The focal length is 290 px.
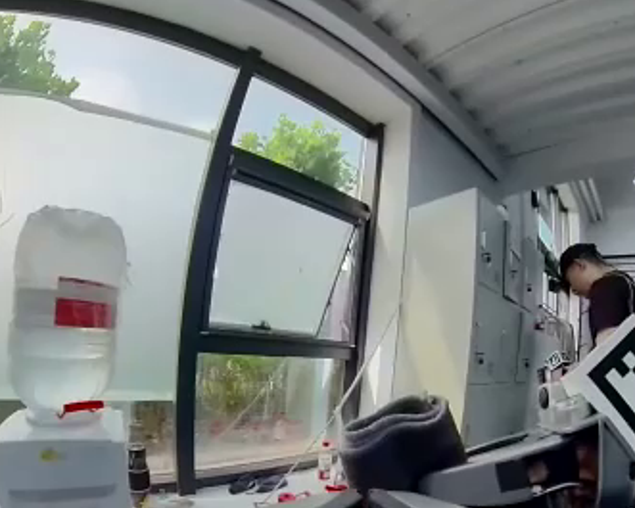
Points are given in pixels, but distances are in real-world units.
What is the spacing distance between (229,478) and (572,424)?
1458mm

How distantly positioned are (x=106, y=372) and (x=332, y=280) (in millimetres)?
1230

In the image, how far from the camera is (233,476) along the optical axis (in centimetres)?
108.8

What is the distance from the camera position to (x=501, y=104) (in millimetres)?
1951

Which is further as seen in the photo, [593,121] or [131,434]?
[593,121]

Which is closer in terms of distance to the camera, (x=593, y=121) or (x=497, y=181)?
(x=593, y=121)

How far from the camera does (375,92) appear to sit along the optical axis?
180.1 centimetres

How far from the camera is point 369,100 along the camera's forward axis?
1867mm

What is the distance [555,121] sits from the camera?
6.187 feet

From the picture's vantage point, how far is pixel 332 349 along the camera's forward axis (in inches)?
60.37

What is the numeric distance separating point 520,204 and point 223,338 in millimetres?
3023

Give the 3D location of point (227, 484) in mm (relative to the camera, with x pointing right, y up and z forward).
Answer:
(-468, -1025, 1060)

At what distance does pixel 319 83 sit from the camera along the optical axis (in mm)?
1794

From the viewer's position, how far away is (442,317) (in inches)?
48.26

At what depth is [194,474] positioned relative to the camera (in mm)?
978

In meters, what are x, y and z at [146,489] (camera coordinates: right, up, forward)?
(-0.719, -0.847, 0.824)

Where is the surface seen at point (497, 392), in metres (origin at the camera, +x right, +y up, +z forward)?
(0.891, -0.639, 1.145)

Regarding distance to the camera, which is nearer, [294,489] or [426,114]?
[294,489]

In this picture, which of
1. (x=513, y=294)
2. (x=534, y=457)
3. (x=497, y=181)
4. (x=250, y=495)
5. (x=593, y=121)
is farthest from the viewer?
(x=497, y=181)

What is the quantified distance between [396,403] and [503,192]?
282.7 centimetres

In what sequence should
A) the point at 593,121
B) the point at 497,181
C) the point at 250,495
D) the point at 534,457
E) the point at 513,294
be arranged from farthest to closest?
the point at 497,181 > the point at 593,121 > the point at 513,294 > the point at 250,495 > the point at 534,457

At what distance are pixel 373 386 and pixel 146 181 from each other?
1490mm

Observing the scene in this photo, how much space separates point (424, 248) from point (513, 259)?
0.519 metres
